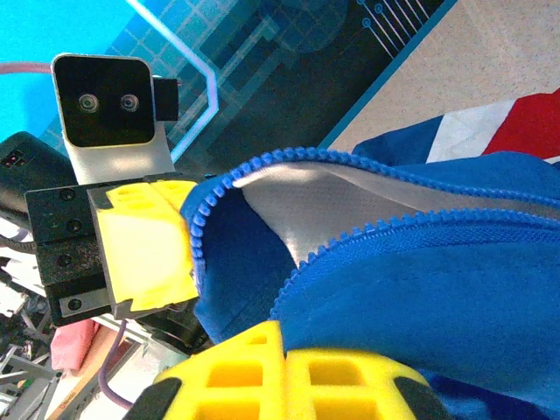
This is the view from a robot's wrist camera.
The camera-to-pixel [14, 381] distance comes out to 361.9 cm.
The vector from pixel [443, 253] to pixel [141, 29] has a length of 66.8 cm.
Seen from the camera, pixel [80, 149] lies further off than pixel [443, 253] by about 8.8 cm.
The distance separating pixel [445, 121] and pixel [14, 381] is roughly 480.7 cm.
